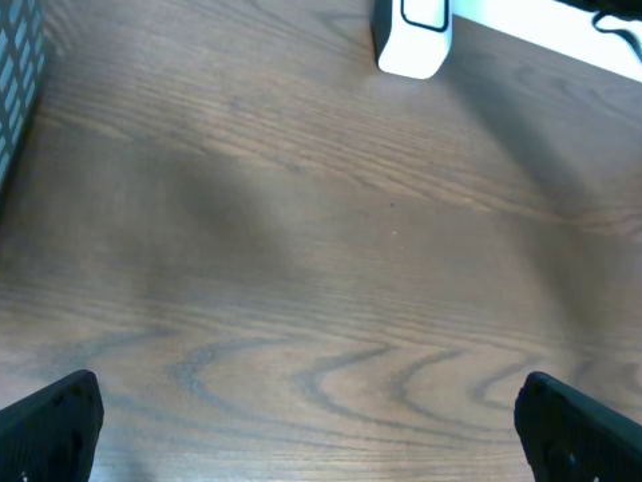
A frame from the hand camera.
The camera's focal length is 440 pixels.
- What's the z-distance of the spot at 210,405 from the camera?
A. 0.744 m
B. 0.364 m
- B.
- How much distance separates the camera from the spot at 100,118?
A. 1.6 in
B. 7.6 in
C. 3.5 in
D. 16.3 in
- D.
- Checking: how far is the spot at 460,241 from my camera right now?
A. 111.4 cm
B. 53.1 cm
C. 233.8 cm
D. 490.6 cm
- B.
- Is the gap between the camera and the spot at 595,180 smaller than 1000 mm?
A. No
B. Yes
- B.
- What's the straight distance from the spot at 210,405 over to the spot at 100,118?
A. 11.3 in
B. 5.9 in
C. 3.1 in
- A.
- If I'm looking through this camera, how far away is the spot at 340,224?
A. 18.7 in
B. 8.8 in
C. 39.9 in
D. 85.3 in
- A.
